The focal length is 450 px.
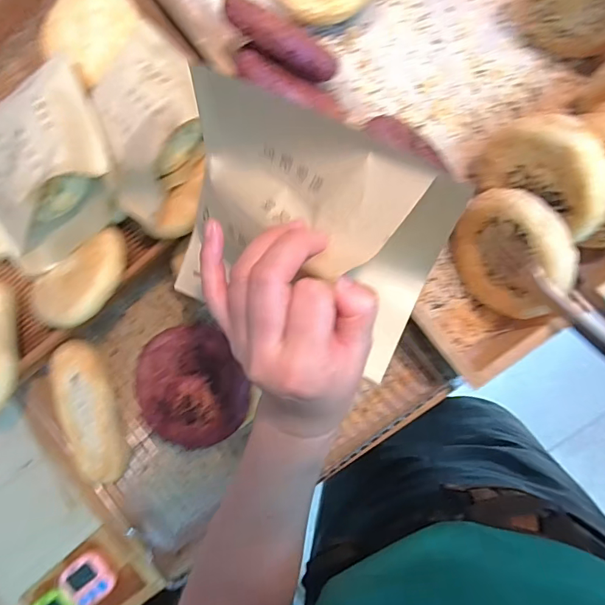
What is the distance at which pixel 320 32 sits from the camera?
1.604ft

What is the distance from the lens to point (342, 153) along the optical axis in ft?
0.790

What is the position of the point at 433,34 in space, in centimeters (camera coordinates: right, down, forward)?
(13.9, -28.4, 47.1)

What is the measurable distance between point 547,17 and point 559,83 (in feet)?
0.221

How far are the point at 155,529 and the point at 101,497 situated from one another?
74 millimetres

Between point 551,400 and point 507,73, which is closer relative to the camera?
point 507,73

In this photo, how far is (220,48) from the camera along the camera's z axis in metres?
0.433

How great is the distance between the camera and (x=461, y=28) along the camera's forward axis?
46.7 cm

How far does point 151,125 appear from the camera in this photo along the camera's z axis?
1.267 ft

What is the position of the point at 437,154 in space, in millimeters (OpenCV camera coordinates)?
(139, -153, 459)

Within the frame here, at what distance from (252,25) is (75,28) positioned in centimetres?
19.1

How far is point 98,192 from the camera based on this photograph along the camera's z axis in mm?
419

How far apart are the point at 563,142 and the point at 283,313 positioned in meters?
0.292

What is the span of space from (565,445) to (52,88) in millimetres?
1500

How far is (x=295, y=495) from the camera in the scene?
0.276m

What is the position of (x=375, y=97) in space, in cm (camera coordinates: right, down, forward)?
(7.9, -22.2, 48.1)

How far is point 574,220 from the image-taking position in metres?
0.380

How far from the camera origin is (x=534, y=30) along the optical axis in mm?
436

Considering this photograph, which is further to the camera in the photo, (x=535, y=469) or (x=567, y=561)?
(x=535, y=469)

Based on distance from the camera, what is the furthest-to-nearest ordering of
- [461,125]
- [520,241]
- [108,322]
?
[108,322], [461,125], [520,241]

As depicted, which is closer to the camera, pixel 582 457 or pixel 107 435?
pixel 107 435

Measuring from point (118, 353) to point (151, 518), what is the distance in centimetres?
20.0

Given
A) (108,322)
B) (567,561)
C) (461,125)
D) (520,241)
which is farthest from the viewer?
(108,322)
